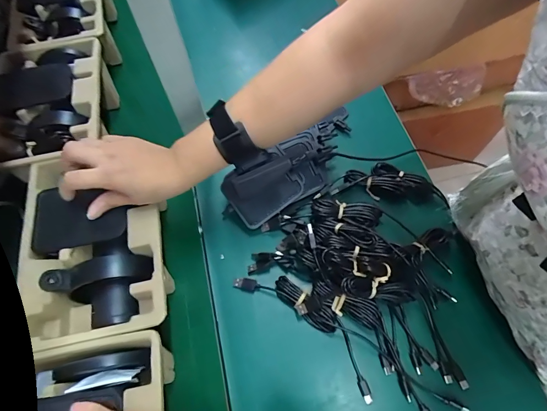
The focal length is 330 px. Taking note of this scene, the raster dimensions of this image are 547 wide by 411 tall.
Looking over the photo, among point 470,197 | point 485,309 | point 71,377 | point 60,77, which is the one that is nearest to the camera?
point 71,377

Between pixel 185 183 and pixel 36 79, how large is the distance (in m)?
0.318

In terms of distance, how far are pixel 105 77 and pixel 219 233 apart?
13.02 inches

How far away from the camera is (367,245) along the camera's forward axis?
41.8cm

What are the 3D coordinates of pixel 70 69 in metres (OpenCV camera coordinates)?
(-0.300, -0.202, 0.494)

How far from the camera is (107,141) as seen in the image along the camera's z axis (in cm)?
36.7

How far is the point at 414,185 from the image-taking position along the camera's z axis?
1.541ft

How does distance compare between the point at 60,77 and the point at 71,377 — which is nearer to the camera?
the point at 71,377

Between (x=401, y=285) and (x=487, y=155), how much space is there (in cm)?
115.1

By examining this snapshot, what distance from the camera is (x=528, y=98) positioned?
190 millimetres

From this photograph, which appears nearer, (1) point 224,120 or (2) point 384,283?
(1) point 224,120

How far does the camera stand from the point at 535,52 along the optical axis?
181 mm

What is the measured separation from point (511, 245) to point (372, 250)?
143 millimetres

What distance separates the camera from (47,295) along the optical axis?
345 millimetres

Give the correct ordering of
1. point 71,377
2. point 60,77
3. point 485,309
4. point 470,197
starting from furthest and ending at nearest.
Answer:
point 60,77
point 485,309
point 470,197
point 71,377

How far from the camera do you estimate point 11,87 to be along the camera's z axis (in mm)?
464

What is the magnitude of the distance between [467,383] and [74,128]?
1.842ft

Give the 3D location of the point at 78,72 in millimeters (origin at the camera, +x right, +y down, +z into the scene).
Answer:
(-283, -192, 483)

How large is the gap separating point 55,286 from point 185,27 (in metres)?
0.476

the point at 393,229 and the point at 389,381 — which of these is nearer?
the point at 389,381

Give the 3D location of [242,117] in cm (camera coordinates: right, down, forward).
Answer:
(-3.0, -8.6, 32.5)

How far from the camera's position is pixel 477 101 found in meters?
0.971

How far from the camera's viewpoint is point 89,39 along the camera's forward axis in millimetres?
516
